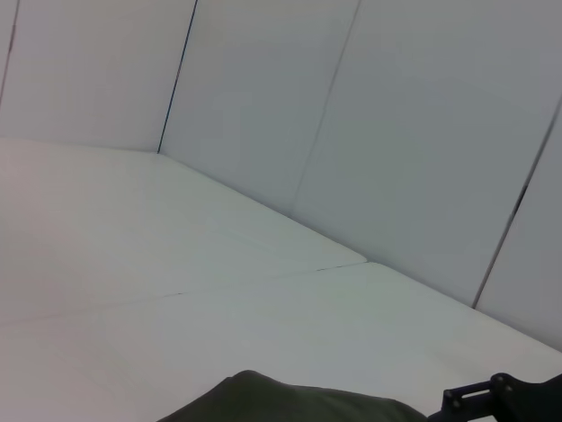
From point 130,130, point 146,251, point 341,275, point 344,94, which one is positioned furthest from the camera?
point 130,130

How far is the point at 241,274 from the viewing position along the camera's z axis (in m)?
0.689

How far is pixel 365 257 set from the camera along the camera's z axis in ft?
3.107

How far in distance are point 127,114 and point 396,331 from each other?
0.727 metres

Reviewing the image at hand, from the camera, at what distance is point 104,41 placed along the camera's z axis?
101.6cm

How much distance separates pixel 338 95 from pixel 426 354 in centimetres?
51.7

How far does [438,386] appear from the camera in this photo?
0.560 m

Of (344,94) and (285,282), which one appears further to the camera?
(344,94)

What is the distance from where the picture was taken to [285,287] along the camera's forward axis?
0.691 meters

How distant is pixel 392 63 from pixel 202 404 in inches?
27.34

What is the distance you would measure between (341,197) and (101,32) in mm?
530

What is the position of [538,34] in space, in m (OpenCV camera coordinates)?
(0.368, -0.253, 0.798)

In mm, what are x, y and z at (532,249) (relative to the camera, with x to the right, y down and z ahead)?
(367, 57, 811)

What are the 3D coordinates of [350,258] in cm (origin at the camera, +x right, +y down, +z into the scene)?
(11.5, 8.0, 91.1)

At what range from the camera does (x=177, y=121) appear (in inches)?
47.20

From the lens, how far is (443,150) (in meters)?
0.881

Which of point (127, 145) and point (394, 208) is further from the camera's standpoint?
point (127, 145)

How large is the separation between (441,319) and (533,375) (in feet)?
0.437

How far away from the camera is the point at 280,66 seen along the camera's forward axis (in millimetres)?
1051

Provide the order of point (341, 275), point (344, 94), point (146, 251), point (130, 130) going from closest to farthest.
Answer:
1. point (146, 251)
2. point (341, 275)
3. point (344, 94)
4. point (130, 130)

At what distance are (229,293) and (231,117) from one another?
1.904 feet

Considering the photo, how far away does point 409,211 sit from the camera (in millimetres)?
916

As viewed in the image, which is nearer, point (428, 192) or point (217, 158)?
point (428, 192)
